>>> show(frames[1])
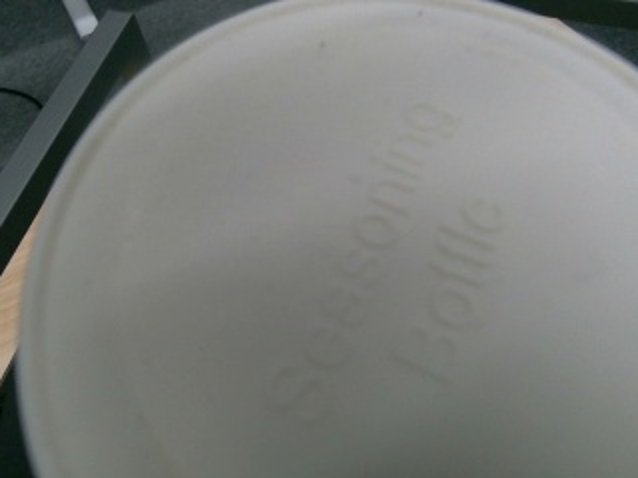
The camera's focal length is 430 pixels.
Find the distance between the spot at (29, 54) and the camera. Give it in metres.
1.53 metres
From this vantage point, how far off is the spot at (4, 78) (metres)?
1.48 metres
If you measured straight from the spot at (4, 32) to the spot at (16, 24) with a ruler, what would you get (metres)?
0.06 metres
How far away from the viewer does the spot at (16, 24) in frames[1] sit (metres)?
1.60 metres
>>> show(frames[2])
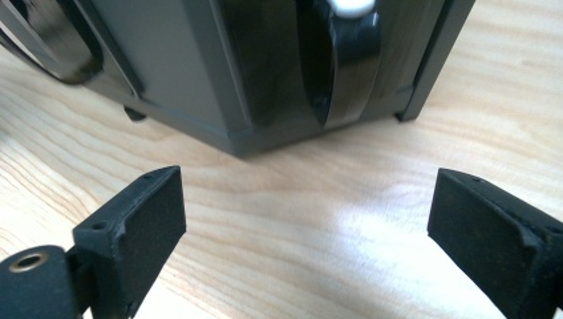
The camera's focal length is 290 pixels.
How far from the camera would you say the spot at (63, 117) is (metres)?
0.23 metres
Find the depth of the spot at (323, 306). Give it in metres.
0.14 metres
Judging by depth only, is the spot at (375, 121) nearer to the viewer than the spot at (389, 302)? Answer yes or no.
no
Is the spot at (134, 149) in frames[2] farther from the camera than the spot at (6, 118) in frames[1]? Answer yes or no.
no
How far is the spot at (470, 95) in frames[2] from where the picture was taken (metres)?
0.20 metres
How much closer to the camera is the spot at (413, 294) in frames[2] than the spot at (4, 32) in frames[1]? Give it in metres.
1.44 metres
